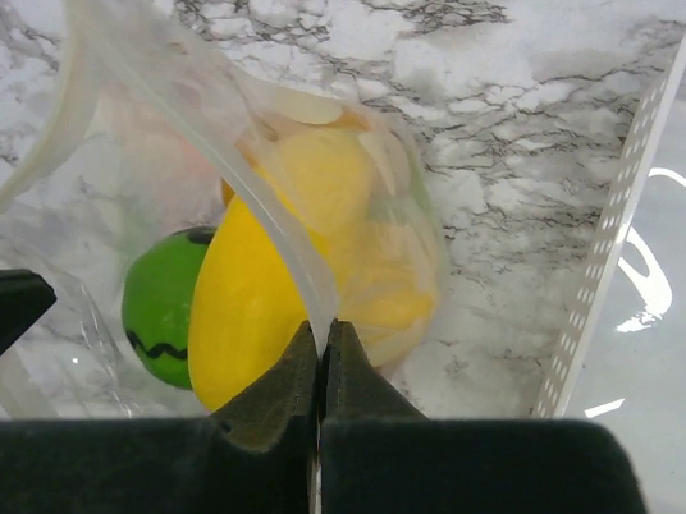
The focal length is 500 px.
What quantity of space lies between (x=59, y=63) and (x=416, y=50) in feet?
0.940

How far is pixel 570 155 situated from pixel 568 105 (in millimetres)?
32

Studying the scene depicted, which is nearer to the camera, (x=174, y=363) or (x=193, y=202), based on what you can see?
(x=174, y=363)

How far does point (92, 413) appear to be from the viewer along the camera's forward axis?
0.405 m

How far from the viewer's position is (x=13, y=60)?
1.369 feet

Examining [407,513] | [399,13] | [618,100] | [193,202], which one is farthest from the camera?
[193,202]

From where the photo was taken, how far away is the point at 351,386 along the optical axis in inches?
3.61

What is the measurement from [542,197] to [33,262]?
1.305 ft

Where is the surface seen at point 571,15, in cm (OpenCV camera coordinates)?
(14.8, -15.6, 32.2)

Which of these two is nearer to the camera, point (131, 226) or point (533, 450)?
point (533, 450)

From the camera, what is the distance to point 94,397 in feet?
1.328

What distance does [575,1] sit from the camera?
322mm

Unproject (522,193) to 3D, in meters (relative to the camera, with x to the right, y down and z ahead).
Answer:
(0.119, -0.042, 0.330)

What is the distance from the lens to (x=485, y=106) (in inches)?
13.18

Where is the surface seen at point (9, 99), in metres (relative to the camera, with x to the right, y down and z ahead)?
(-0.276, -0.131, 0.419)

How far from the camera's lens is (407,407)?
0.084 metres

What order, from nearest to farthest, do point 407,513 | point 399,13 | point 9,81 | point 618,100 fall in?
point 407,513 < point 618,100 < point 399,13 < point 9,81

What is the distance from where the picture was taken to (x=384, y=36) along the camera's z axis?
13.75 inches

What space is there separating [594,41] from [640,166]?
12.6 centimetres

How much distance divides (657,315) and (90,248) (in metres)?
0.414

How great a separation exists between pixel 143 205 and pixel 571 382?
32.5 cm

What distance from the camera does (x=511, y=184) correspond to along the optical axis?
331 mm

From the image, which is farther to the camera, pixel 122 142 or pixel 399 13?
pixel 122 142
